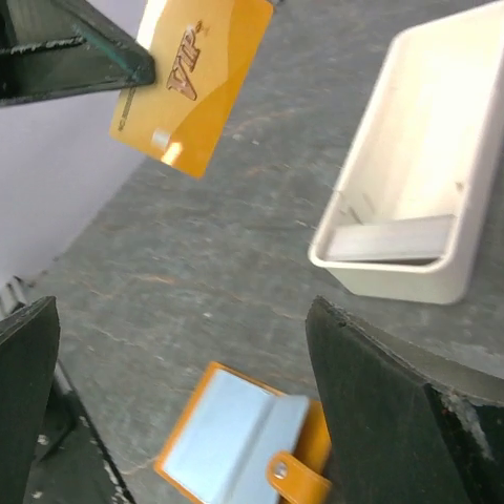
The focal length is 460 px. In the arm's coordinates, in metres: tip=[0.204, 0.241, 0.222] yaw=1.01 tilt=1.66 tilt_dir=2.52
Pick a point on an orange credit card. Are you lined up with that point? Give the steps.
Orange credit card: at (200, 36)
Where the gripper would land if lowered straight down: (390, 489)
Offset right in the image ≈ 0.031 m (as if seen from straight overhead; perspective puts the point's pixel left of the landing spot)
Offset up in the image ≈ 0.118 m
Image right, in the arm's axes = (cos(yaw), sin(yaw)) = (cos(1.01), sin(1.01)) = (0.532, 0.847)
Image up, in the arm's axes = (-sin(yaw), cos(yaw)) = (-0.847, 0.532)
Move = offset right × image right + offset up × image up = 0.031 × (0.532, 0.847) + 0.118 × (-0.847, 0.532) = (-0.083, 0.089) m
Goal = tip + move = (0.204, 0.241) + (-0.083, 0.089) = (0.121, 0.330) m
Length of the move = √((-0.083)² + 0.089²) = 0.122 m
Lined up (within 0.02 m)? 0.122 ≥ 0.02, so no
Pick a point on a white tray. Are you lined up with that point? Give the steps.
White tray: at (400, 226)
Where the gripper would land if lowered straight down: (390, 489)
Offset right in the image ≈ 0.070 m
Offset up in the image ≈ 0.143 m
Image right, in the arm's axes = (cos(yaw), sin(yaw)) = (cos(1.01), sin(1.01)) = (0.532, 0.847)
Image up, in the arm's axes = (-sin(yaw), cos(yaw)) = (-0.847, 0.532)
Move = offset right × image right + offset up × image up = 0.070 × (0.532, 0.847) + 0.143 × (-0.847, 0.532) = (-0.084, 0.135) m
Goal = tip + move = (0.204, 0.241) + (-0.084, 0.135) = (0.120, 0.376) m
Length of the move = √((-0.084)² + 0.135²) = 0.159 m
Lined up (within 0.02 m)? 0.159 ≥ 0.02, so no
